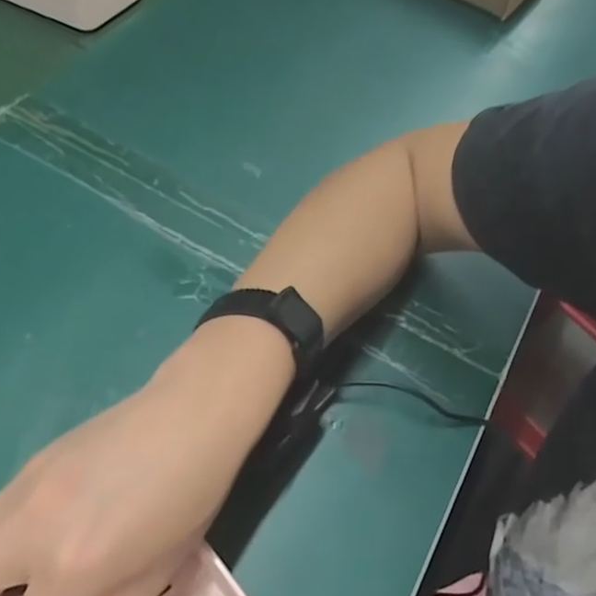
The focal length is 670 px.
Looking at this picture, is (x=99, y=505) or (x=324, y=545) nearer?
(x=99, y=505)

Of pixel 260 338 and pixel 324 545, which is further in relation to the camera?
pixel 324 545

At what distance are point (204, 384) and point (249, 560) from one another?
0.407 feet

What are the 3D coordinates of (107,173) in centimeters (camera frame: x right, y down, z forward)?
(-14.8, -9.7, 50.8)

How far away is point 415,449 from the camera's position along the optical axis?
0.427 m

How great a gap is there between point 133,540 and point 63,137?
0.359 m

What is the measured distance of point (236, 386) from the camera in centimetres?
31.7

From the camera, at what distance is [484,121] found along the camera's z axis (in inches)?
15.25

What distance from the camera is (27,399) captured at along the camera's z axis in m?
0.404

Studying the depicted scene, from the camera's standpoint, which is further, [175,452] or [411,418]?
[411,418]

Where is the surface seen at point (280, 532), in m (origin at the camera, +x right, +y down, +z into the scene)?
(-0.010, 0.134, 0.391)

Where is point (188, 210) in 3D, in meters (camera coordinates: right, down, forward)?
(-0.083, -0.067, 0.501)

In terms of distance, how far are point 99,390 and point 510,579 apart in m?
0.278

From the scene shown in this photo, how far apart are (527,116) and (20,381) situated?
336mm

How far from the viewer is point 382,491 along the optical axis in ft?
1.353

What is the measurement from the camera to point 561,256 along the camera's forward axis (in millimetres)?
352

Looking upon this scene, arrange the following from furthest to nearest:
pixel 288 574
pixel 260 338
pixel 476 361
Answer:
1. pixel 476 361
2. pixel 288 574
3. pixel 260 338

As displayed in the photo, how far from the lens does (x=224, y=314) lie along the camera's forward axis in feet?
1.135

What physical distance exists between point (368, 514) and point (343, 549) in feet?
0.084

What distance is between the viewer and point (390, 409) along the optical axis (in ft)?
1.439

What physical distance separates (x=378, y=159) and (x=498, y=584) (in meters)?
0.281

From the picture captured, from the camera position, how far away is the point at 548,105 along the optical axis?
0.353 m

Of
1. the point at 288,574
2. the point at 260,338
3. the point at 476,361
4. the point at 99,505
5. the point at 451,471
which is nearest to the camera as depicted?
the point at 99,505
